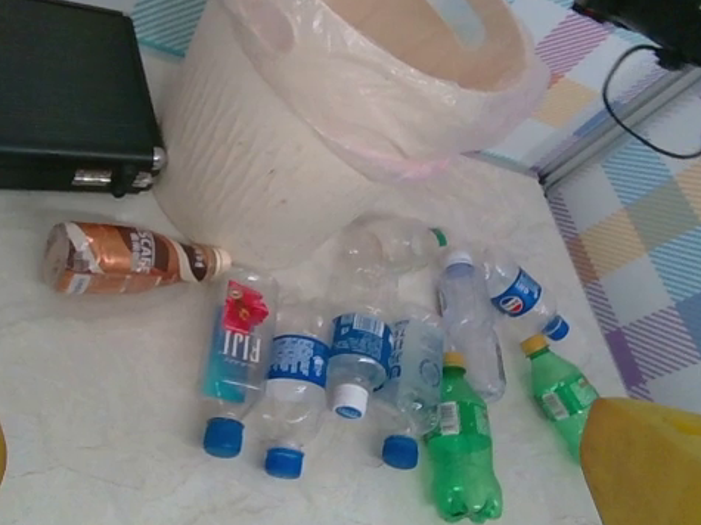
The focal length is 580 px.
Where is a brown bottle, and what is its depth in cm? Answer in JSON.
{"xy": [126, 257], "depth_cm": 47.4}
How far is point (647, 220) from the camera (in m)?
0.91
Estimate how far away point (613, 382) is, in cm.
79.6
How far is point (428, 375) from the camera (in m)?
0.56
